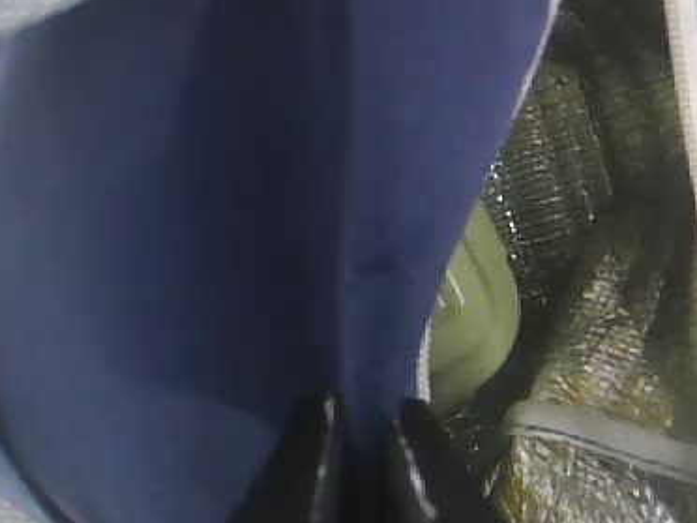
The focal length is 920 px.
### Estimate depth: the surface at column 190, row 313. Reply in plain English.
Roughly 11.9 cm from the viewpoint.

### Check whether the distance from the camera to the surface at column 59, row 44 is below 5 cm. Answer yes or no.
No.

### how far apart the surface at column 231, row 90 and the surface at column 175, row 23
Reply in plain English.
About 1.0 cm.

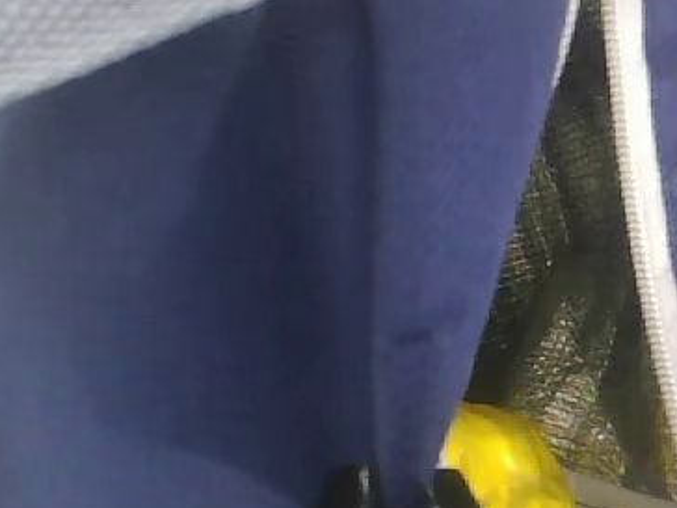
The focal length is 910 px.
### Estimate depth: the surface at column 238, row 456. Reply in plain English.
Roughly 13.2 cm from the viewpoint.

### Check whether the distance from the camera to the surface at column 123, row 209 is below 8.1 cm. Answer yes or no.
No.

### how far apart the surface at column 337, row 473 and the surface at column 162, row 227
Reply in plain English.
About 4.3 cm.

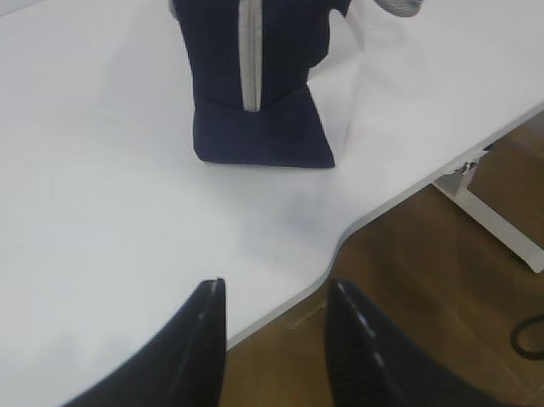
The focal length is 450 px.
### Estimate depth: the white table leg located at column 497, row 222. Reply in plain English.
Roughly 129.1 cm from the viewpoint.

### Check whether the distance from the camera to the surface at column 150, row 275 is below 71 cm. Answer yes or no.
Yes.

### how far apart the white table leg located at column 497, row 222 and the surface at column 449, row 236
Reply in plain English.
About 13.5 cm.

